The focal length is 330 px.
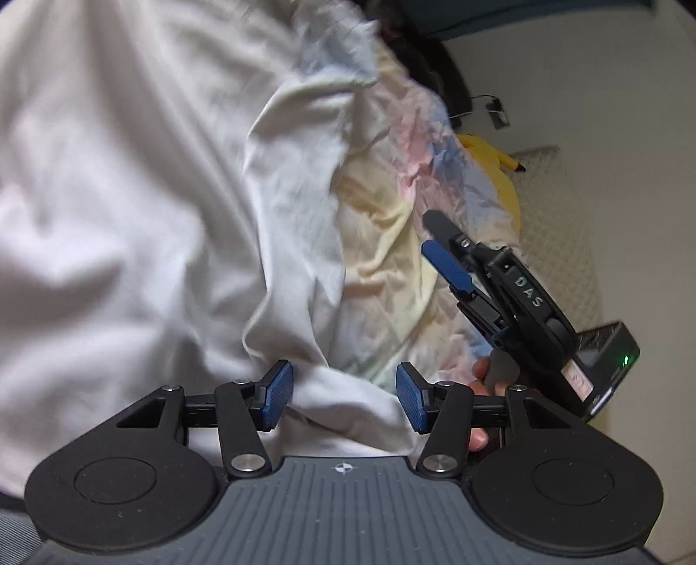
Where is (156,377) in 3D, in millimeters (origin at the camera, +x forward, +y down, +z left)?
(103, 31, 69)

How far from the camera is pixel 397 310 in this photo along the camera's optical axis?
1.107 feet

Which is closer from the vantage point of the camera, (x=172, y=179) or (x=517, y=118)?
(x=172, y=179)

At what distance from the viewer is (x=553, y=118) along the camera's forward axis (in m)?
1.217

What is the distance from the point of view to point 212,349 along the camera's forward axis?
0.429 feet

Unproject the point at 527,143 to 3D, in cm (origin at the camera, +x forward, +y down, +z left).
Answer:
(130.5, -73.0, -89.7)

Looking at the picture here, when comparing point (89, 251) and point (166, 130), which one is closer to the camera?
point (89, 251)

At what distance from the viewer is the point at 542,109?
1246 mm

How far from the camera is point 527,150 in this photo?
4.082 feet

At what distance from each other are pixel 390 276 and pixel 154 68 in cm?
28.5

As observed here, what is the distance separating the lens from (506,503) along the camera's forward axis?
0.151 feet

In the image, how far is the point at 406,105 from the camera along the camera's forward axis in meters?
0.545

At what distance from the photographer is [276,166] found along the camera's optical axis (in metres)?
0.194

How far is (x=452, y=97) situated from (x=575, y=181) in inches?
28.83

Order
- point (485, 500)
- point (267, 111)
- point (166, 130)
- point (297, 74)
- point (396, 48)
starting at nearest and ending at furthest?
point (485, 500)
point (166, 130)
point (267, 111)
point (297, 74)
point (396, 48)

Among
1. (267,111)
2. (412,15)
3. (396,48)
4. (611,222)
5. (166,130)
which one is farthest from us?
(412,15)

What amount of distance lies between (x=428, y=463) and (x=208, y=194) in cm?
13.6

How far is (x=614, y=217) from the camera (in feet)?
3.490

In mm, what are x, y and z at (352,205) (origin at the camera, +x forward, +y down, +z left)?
(312, -84, -8)

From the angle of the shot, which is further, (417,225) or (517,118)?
(517,118)

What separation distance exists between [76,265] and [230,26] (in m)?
0.207

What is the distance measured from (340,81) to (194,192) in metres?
0.201

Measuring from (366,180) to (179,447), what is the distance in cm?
32.7
